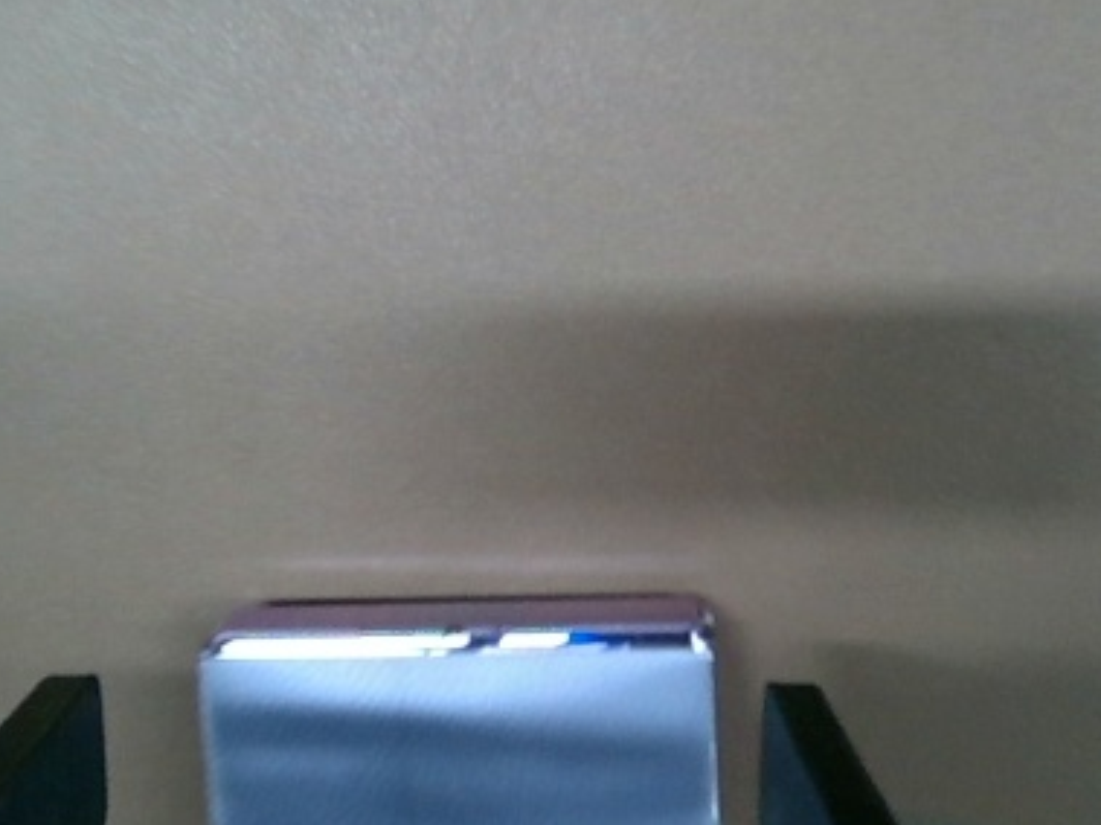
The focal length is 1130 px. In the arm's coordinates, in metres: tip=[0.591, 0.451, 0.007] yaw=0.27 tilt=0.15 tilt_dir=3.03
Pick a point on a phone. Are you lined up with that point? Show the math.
Phone: pixel (460, 803)
Going straight down, the gripper lands at: (444, 710)
Offset right in the image ≈ 0.003 m
Offset up in the image ≈ -0.012 m
Image right, in the arm's axes = (cos(yaw), sin(yaw)) = (cos(0.27), sin(0.27)) = (0.964, 0.267)
Image up, in the arm's axes = (-sin(yaw), cos(yaw)) = (-0.267, 0.964)
Move = offset right × image right + offset up × image up = 0.003 × (0.964, 0.267) + (-0.012) × (-0.267, 0.964) = (0.006, -0.011) m
New position = tip + move = (0.591, 0.451) + (0.006, -0.011) = (0.597, 0.440) m
Length of the move = √(0.006² + (-0.011)²) = 0.013 m
Lined up (within 0.02 m)? 0.013 < 0.02, so yes
